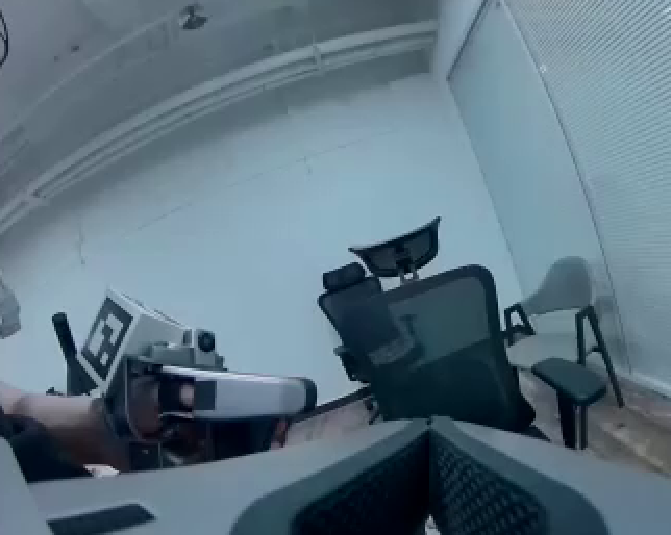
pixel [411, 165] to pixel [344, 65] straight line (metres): 1.07
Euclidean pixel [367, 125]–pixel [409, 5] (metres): 1.21
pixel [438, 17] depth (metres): 2.15
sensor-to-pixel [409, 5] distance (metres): 2.34
